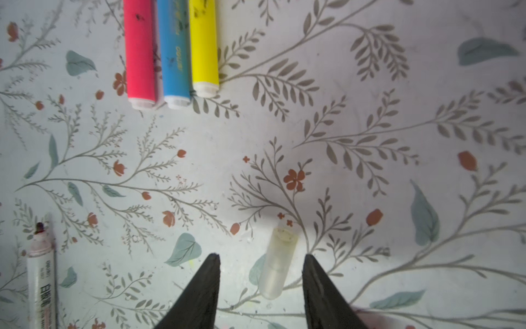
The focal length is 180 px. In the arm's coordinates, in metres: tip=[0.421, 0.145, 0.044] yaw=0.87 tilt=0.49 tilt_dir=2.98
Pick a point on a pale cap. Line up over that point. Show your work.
Pale cap: at (278, 265)
Where the gripper would land: (269, 242)
Offset right in the image ≈ 0.007 m
Offset up in the image ≈ -0.013 m
Image right, in the arm's axes = (cos(yaw), sin(yaw)) = (cos(0.87), sin(0.87)) = (0.645, 0.764)
Image up, in the arm's axes = (-sin(yaw), cos(yaw)) = (-0.764, 0.645)
Move = offset right * image right + offset up * image up = 0.007 * (0.645, 0.764) + (-0.013) * (-0.764, 0.645) = (0.014, -0.003) m
New position = tip + move = (0.421, 0.145) + (0.014, -0.003) = (0.435, 0.142) m
Length of the move = sqrt(0.014^2 + (-0.003)^2) = 0.014 m
Lined up before the move (within 0.02 m)? 0.014 < 0.02, so yes
